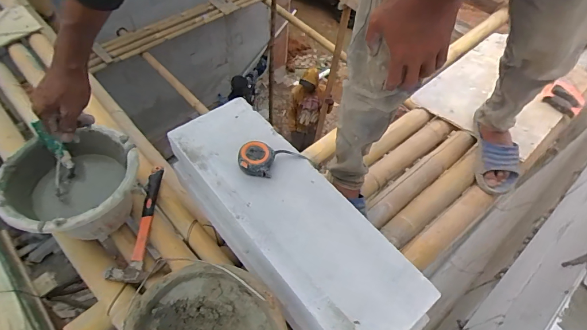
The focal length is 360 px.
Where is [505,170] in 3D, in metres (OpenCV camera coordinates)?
(0.604, 0.016, 1.020)

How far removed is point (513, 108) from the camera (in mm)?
840

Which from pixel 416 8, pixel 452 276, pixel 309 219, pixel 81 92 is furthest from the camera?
pixel 452 276

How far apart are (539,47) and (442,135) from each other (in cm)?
56.1

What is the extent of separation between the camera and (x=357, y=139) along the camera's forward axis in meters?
0.720

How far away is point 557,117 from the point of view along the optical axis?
1195 mm

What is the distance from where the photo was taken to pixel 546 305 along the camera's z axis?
22.89 inches

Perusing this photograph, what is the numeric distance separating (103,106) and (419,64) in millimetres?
950

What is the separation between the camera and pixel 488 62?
1.342 meters

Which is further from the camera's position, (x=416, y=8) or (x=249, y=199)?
(x=249, y=199)

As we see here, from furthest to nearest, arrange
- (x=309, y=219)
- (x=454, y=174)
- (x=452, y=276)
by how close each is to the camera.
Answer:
1. (x=452, y=276)
2. (x=454, y=174)
3. (x=309, y=219)

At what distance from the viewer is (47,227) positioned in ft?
2.023

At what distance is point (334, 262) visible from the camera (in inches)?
25.06

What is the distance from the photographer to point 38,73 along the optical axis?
100.1 cm

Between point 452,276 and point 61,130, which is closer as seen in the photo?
point 61,130

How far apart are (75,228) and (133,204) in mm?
180

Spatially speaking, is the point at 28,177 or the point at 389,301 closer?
the point at 389,301

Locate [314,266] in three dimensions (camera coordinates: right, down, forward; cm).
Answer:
(3.8, 17.9, 63.0)

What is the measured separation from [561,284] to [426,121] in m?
0.682

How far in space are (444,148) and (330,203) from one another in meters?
0.578

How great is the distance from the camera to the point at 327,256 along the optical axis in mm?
643

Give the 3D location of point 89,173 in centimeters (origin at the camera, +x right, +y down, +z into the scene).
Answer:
(-45.5, 1.9, 79.0)

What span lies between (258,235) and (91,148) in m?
0.491
